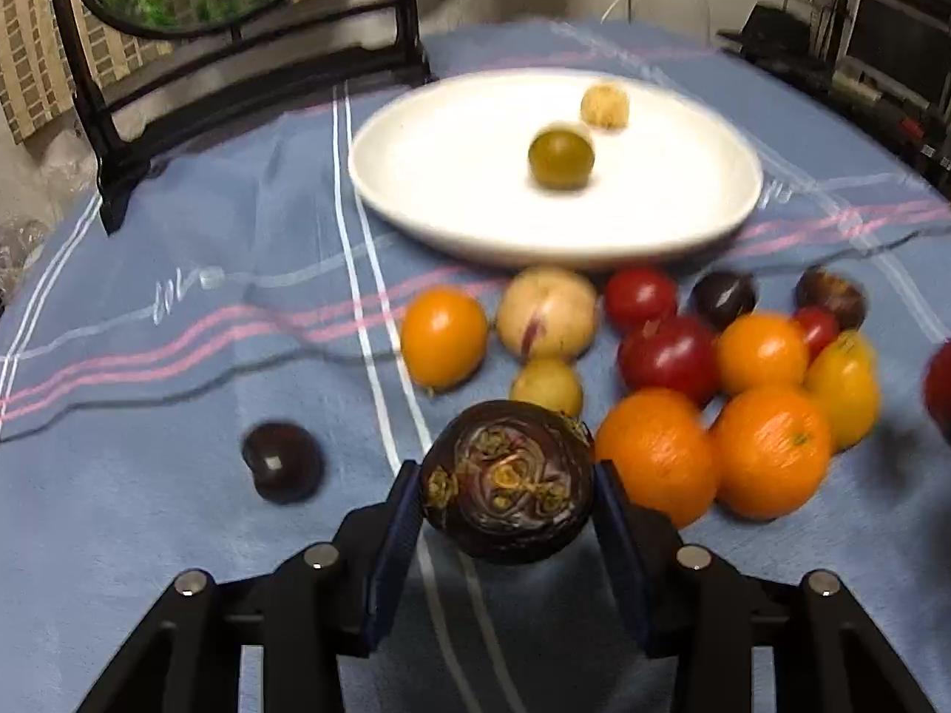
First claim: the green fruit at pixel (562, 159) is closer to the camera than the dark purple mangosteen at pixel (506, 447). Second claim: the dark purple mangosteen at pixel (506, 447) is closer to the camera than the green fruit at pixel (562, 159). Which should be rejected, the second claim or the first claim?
the first claim

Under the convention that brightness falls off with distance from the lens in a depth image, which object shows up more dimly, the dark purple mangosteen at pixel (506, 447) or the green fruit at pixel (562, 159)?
the green fruit

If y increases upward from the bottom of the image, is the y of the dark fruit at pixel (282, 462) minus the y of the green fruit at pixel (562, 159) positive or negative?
negative

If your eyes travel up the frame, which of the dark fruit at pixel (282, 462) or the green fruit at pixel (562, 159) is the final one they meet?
the green fruit

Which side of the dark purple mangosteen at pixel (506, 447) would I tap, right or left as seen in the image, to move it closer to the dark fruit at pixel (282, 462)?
right

